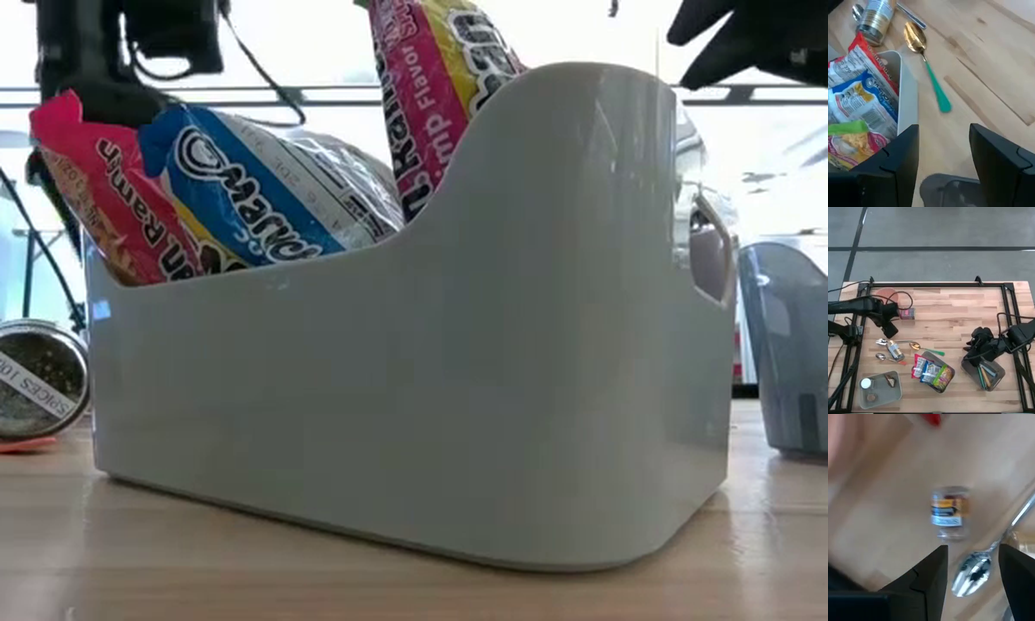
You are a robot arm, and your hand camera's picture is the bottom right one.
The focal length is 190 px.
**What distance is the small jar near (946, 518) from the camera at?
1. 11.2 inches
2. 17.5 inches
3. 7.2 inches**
3

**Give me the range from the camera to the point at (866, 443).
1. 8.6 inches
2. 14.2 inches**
1

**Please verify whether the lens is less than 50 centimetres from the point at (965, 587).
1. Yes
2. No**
1

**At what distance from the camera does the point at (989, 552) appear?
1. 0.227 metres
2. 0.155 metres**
1

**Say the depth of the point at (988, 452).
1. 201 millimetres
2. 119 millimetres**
1

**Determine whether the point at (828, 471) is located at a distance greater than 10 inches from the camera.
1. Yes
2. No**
2

